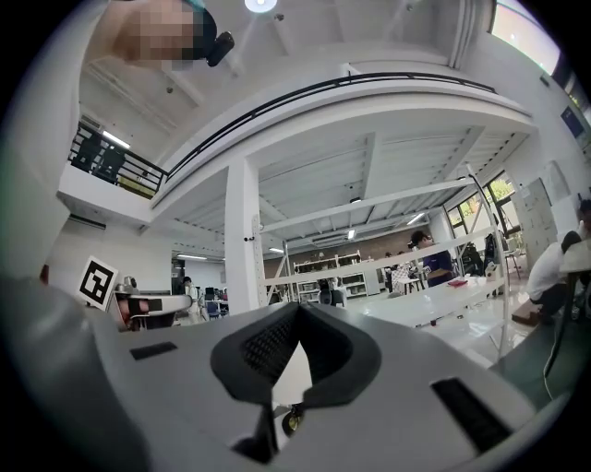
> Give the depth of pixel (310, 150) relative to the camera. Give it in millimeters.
1643 mm
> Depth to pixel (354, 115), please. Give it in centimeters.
97.3 cm
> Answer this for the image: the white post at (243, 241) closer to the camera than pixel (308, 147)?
yes
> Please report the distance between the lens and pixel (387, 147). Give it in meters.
1.611 m
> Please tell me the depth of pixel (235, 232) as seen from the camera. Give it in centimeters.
107.3 cm
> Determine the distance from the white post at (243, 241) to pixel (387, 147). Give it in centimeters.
221.6 cm
